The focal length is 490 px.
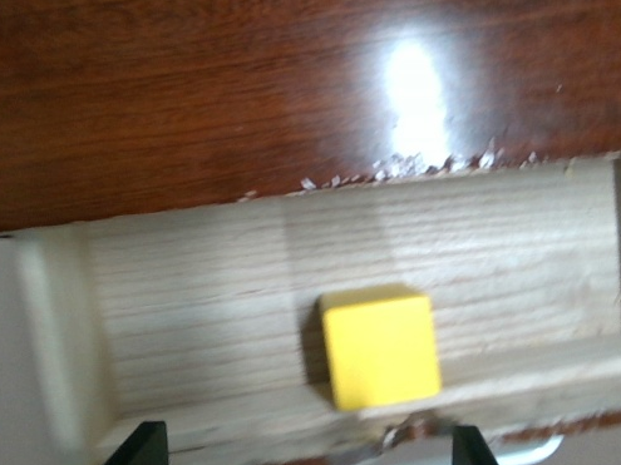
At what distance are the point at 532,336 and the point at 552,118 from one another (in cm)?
14.2

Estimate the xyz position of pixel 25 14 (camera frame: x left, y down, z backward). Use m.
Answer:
(0.099, -0.076, -0.180)

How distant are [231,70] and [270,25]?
22 mm

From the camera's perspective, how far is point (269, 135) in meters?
0.180

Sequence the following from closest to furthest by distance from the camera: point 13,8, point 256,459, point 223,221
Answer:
point 13,8 < point 256,459 < point 223,221

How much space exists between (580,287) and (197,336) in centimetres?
22.1

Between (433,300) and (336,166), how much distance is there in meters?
0.124

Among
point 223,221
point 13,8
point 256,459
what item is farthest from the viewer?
point 223,221

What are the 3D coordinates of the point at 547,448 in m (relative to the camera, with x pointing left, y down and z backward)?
(-0.129, 0.117, -0.247)

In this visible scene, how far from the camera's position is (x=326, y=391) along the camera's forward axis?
10.02 inches

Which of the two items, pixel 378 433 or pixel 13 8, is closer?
pixel 13 8

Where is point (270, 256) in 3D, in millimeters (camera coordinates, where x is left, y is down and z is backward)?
(21, 13, -267)

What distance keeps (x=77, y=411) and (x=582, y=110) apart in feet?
0.832

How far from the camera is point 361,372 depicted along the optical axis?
221 millimetres

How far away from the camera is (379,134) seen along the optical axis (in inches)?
7.14

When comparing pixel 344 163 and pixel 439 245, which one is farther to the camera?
pixel 439 245

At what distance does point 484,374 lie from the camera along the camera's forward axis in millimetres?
248

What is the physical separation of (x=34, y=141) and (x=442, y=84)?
14.9 cm

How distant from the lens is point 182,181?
18.0 centimetres

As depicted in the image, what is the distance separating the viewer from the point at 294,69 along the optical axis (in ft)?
0.592

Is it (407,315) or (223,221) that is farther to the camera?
(223,221)

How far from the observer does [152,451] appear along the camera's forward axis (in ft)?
0.455

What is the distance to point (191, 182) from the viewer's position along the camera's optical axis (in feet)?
0.591
